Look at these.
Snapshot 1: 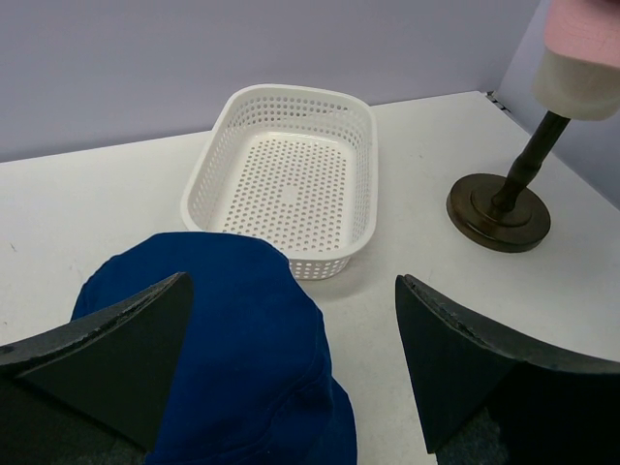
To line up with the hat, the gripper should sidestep right.
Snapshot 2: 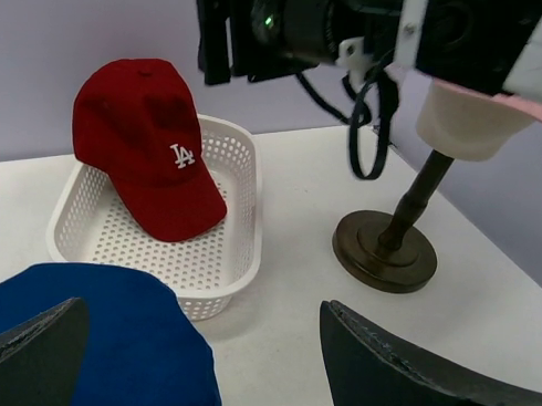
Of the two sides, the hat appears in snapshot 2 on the left.
